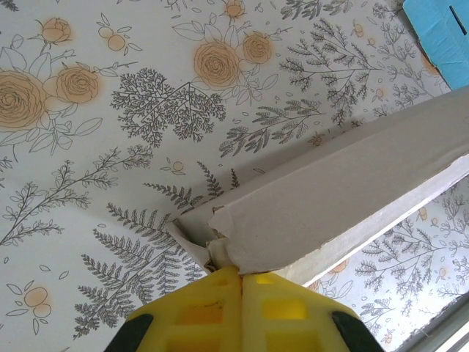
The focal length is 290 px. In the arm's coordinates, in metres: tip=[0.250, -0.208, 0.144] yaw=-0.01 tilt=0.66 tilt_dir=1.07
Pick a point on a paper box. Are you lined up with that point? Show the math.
Paper box: at (330, 198)
Where the gripper would land if lowered straight down: (181, 241)
Offset right in the image ≈ 0.036 m
Offset up in the image ≈ 0.027 m
Image right, in the arm's axes = (cos(yaw), sin(yaw)) = (cos(-0.01), sin(-0.01)) = (1.000, -0.010)
Image up, in the arm's axes = (-sin(yaw), cos(yaw)) = (0.010, 1.000)
Move = offset right * image right + offset up * image up = 0.036 * (1.000, -0.010) + 0.027 * (0.010, 1.000) = (0.036, 0.027) m
Goal = tip + move = (0.250, -0.208) + (0.036, 0.027) = (0.286, -0.181) m
Distance to move = sqrt(0.036^2 + 0.027^2) = 0.045 m
Lined up (within 0.02 m)? 0.045 >= 0.02, so no
